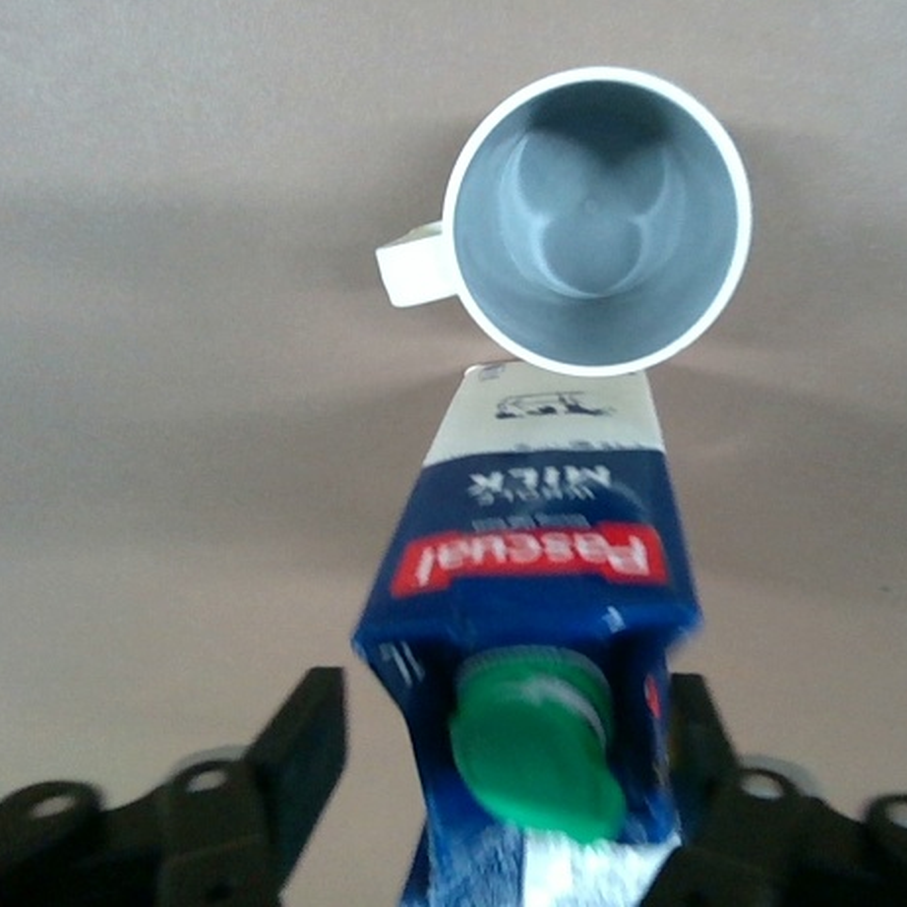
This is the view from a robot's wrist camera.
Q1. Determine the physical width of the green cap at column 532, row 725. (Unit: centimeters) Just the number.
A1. 2.9

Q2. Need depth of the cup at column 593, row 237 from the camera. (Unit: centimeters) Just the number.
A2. 29.6

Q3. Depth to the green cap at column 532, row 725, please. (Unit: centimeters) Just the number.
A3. 13.6

